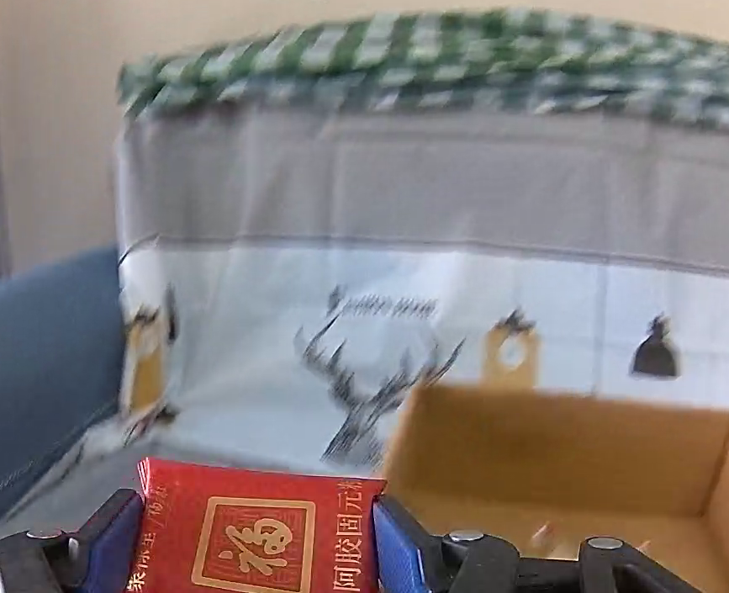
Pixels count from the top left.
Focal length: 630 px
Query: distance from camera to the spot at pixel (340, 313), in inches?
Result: 28.5 in.
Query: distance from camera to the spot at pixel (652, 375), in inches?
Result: 25.5 in.
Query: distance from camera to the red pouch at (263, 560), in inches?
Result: 4.6 in.
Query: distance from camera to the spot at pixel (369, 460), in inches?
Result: 24.4 in.
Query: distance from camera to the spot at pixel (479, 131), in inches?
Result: 27.8 in.
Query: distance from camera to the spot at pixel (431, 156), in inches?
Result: 28.3 in.
